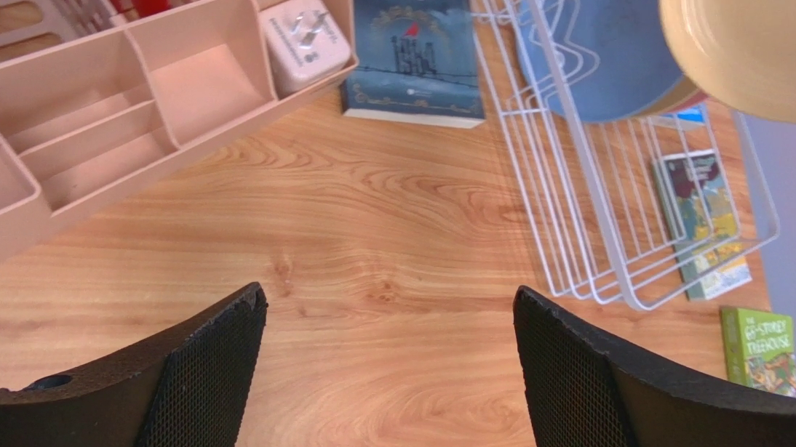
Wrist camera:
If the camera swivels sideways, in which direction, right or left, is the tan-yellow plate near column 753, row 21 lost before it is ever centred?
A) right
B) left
B

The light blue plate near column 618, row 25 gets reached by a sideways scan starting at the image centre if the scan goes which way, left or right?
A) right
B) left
A

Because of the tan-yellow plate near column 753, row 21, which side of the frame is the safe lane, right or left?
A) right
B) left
B

